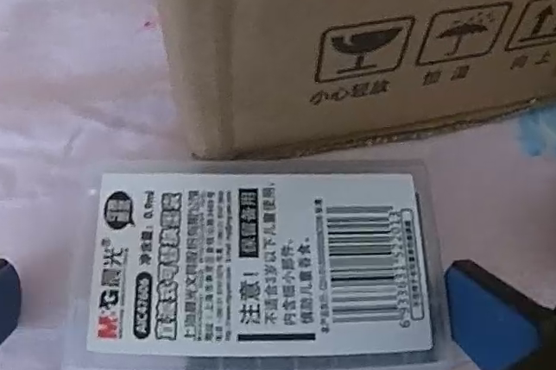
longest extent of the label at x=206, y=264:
7.7 cm.
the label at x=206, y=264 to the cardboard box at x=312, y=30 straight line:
5.8 cm.
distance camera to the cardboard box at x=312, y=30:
12.3 cm.
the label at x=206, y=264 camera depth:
14.4 cm.
